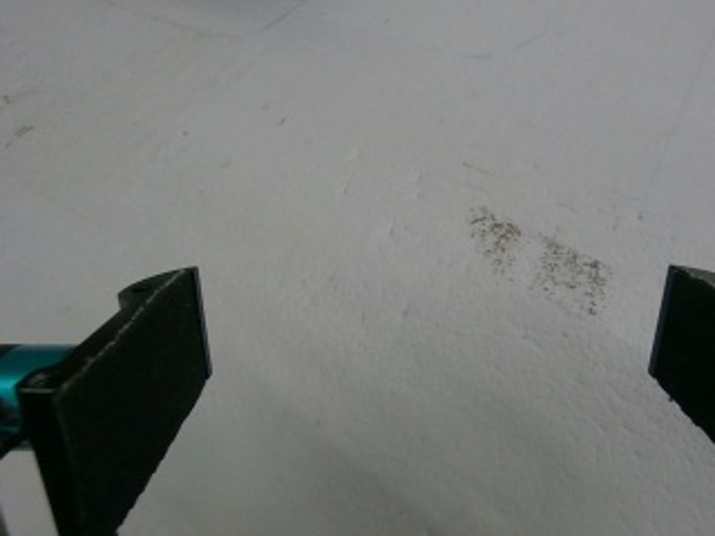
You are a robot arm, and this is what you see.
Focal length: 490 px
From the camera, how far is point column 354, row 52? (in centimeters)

23.8 centimeters

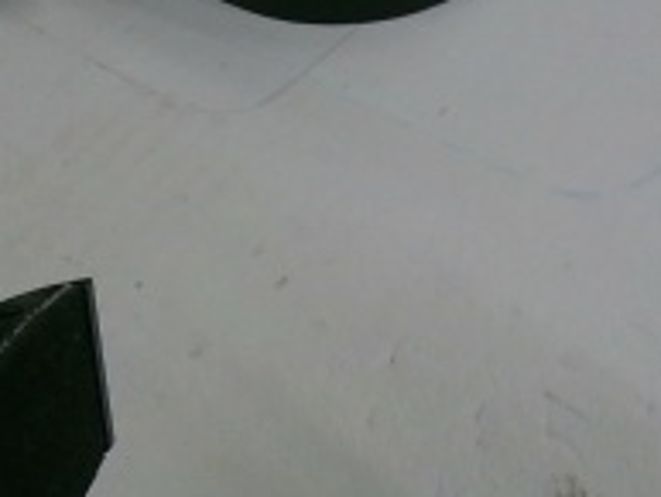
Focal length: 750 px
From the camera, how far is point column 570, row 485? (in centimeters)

18.0 centimeters

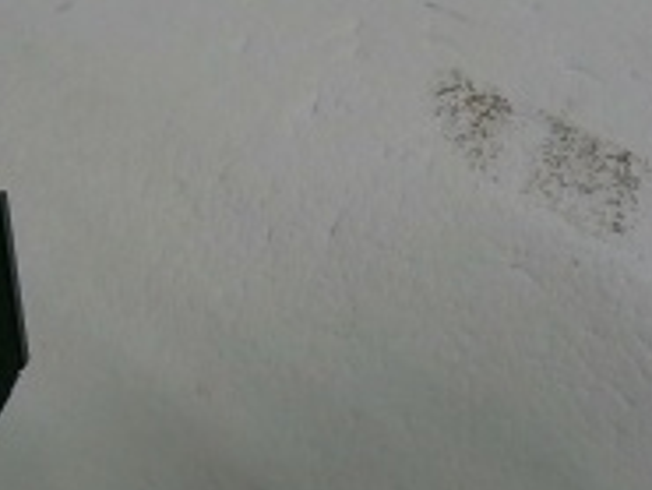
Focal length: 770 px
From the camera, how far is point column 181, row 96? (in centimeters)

18.4 centimeters

